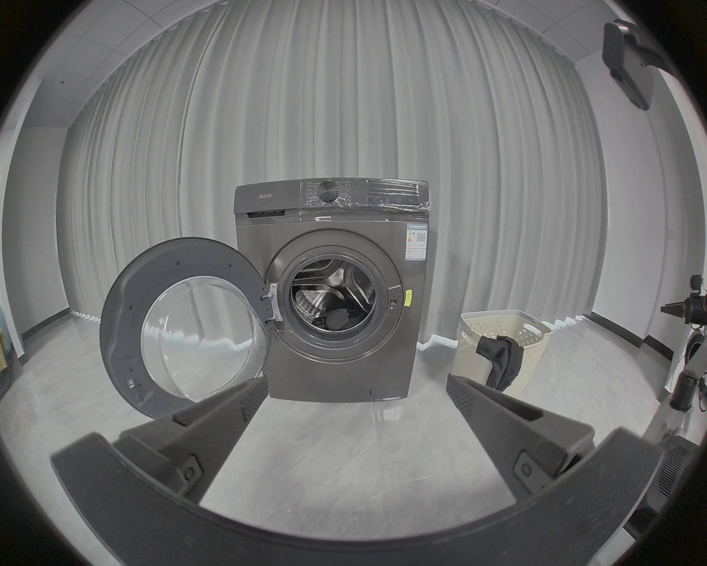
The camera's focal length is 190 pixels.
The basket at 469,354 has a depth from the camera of 64.8 centimeters.
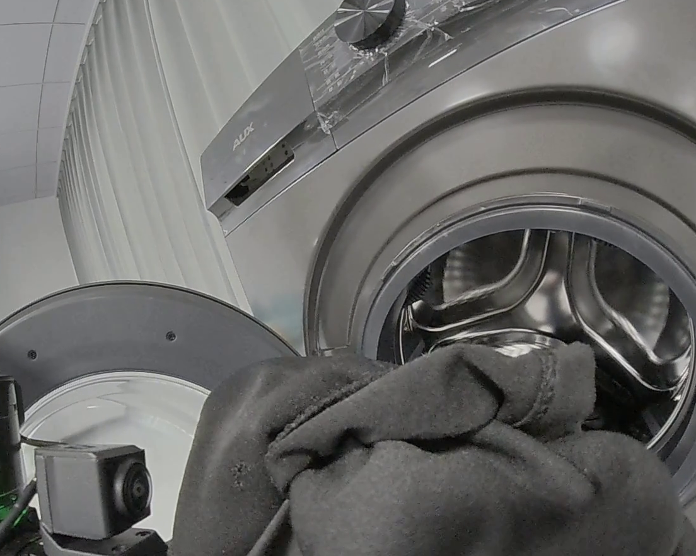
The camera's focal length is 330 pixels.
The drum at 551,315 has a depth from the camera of 45.5 centimeters.
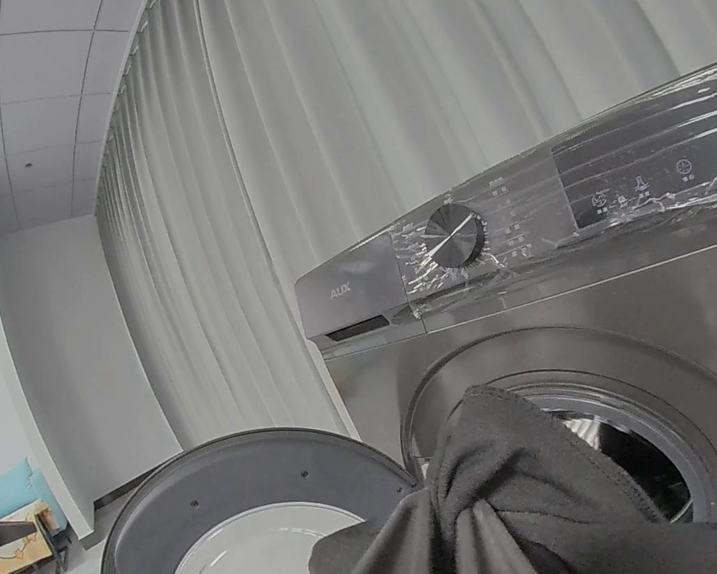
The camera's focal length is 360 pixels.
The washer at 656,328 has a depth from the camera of 22.1 centimeters.
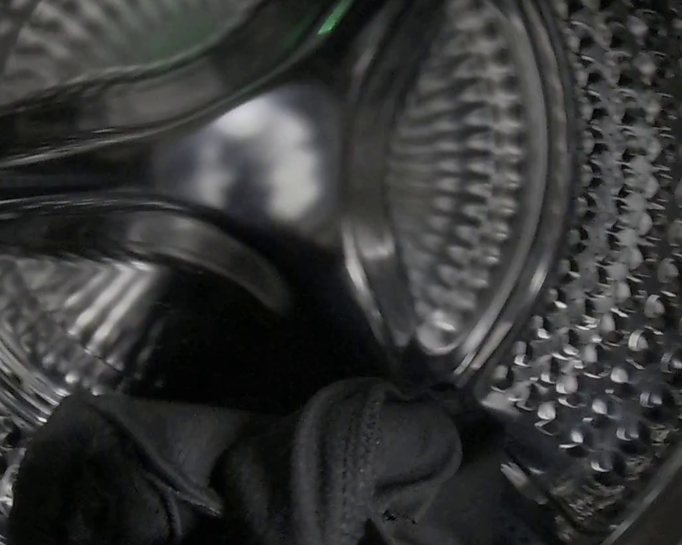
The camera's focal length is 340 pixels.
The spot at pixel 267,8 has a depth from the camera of 15.3 centimeters.
